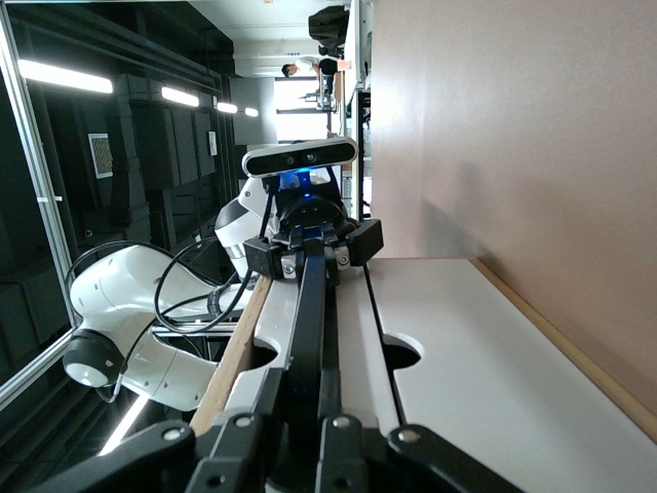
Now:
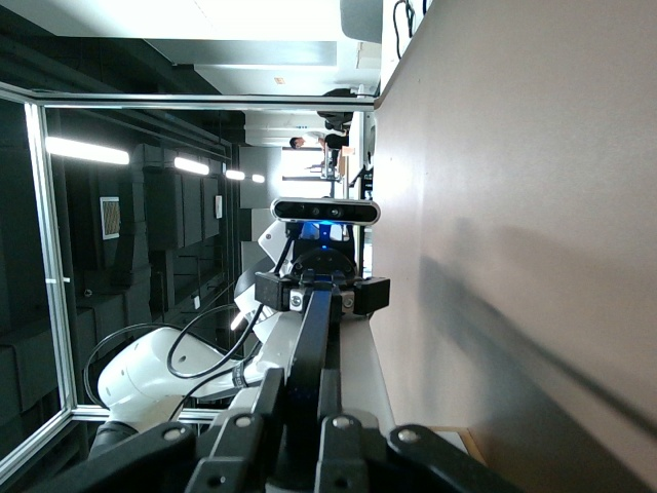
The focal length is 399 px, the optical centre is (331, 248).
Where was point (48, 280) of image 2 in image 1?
[40, 198]
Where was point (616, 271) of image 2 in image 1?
out of view
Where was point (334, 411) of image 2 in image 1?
on the gripper
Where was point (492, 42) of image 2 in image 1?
out of view
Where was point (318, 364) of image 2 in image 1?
on the gripper
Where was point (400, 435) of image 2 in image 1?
on the gripper
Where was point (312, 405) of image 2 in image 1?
on the gripper
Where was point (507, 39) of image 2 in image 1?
out of view
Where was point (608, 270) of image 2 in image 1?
out of view
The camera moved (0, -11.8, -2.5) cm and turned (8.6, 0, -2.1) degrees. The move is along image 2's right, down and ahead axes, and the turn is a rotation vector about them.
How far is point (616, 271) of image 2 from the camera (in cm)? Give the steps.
In image 1: out of view, so can't triangulate
Estimated depth: about 20.0 cm
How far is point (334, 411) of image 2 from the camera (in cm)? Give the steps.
In image 1: it moves with the camera, so can't triangulate
Estimated depth: about 12.7 cm
